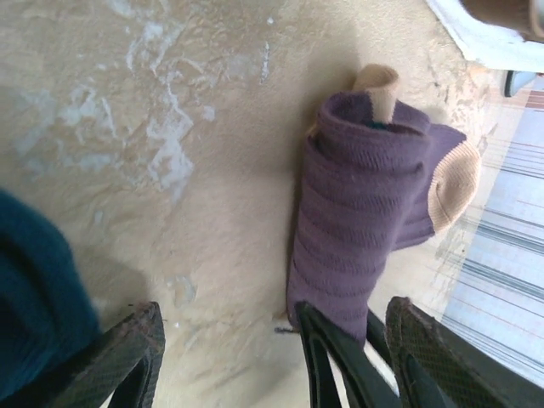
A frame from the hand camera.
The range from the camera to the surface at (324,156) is 11.3 centimeters.
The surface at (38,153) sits 6.8 centimeters from the camera.
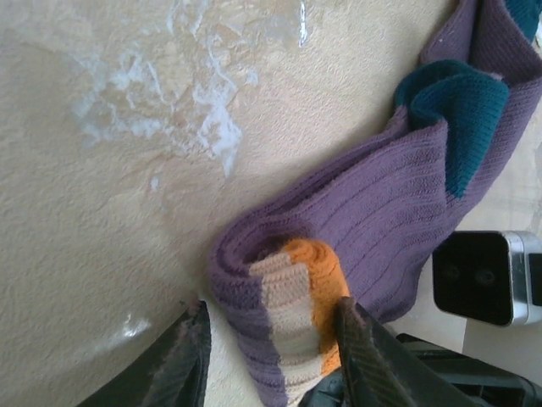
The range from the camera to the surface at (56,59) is 6.4 centimeters.
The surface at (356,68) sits 12.0 centimeters from the camera.
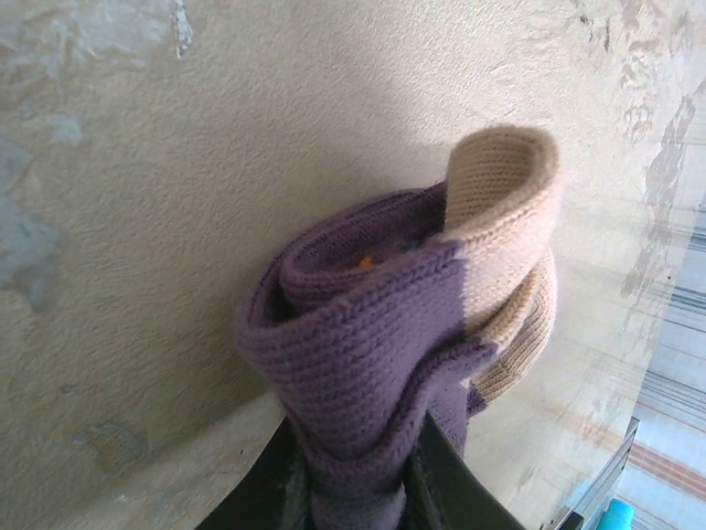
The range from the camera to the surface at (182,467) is 9.3 centimeters.
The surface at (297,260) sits 8.9 centimeters from the camera.
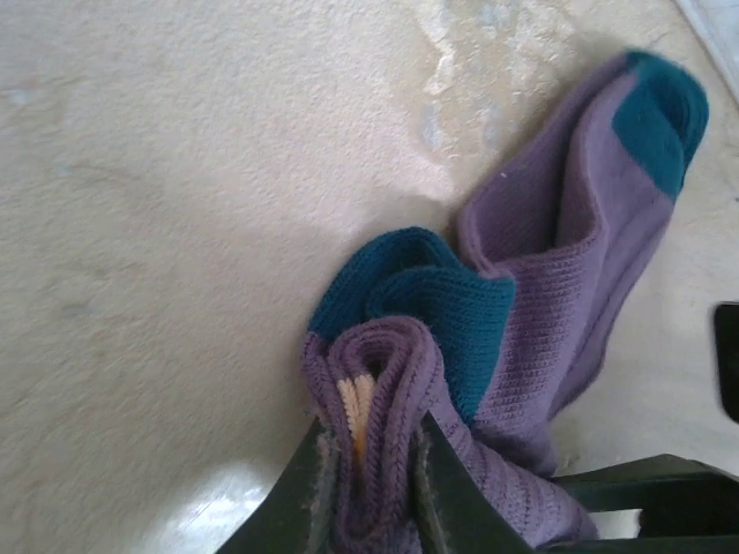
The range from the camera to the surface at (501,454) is 12.3 centimeters.
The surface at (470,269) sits 11.3 centimeters from the camera.
